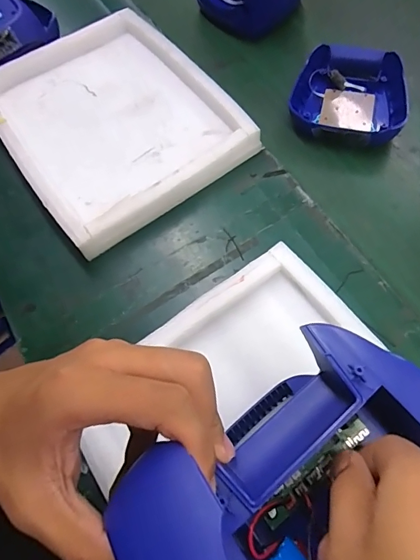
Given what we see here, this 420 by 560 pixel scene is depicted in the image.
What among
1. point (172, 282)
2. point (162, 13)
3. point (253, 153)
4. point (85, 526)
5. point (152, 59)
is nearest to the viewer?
point (85, 526)

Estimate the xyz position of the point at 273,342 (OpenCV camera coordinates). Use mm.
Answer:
(72, 67, 452)

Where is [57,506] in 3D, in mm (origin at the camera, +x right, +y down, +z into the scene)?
(-68, 102, 204)

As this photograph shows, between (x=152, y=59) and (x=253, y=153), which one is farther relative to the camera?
(x=152, y=59)

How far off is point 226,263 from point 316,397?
28.6 cm

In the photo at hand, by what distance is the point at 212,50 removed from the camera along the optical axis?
67.3 centimetres

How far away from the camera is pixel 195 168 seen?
513mm

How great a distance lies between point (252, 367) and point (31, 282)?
0.29m

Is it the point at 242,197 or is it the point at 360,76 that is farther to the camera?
the point at 360,76

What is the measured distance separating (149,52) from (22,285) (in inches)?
16.07

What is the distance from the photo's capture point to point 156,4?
3.439 ft

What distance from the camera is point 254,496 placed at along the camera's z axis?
20.8 centimetres

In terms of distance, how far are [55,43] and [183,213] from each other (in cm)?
36.5

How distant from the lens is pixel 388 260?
51.0 cm

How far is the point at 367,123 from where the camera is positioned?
0.56 metres

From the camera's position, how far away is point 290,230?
20.45 inches

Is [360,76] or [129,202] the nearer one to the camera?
[129,202]

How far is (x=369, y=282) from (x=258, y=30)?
478 millimetres

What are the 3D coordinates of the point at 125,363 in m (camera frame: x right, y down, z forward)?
(-0.041, 0.040, 0.215)

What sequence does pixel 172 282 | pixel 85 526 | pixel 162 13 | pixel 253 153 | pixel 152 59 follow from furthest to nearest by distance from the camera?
1. pixel 162 13
2. pixel 152 59
3. pixel 253 153
4. pixel 172 282
5. pixel 85 526

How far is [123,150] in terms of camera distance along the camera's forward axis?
1.846 ft

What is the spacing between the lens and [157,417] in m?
0.20

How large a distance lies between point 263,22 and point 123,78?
0.26 meters
